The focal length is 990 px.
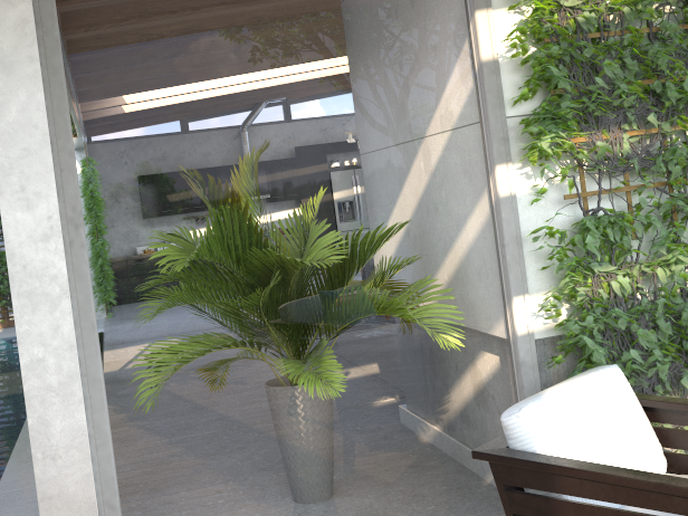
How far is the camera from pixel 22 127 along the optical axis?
364cm

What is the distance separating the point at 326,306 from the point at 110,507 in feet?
3.65

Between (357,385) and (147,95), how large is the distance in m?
1.42

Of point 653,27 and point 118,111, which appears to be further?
point 653,27

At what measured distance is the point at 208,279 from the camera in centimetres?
387

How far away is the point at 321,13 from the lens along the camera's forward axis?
3.94m

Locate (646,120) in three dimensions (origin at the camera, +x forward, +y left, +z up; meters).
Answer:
(4.10, -1.26, 0.58)

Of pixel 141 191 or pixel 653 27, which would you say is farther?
pixel 653 27

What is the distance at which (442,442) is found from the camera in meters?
4.12

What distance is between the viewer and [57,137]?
3.68m

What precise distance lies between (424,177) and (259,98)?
29.5 inches

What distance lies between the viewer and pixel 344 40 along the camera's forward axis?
3.97 m

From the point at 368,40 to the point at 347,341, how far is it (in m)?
1.22

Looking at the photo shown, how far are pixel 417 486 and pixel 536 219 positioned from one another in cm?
121

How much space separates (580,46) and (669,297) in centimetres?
112

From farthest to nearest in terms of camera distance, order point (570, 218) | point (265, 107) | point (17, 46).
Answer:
point (570, 218)
point (265, 107)
point (17, 46)

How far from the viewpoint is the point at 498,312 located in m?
4.16

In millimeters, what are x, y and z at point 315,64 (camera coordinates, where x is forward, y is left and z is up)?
(3942, 115, 779)

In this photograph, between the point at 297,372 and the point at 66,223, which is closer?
the point at 66,223

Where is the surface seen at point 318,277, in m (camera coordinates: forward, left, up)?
(3.97, 0.10, -0.08)

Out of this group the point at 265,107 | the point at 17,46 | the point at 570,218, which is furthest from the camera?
the point at 570,218

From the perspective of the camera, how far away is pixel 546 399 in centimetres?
304

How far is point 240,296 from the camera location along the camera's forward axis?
3.90 m
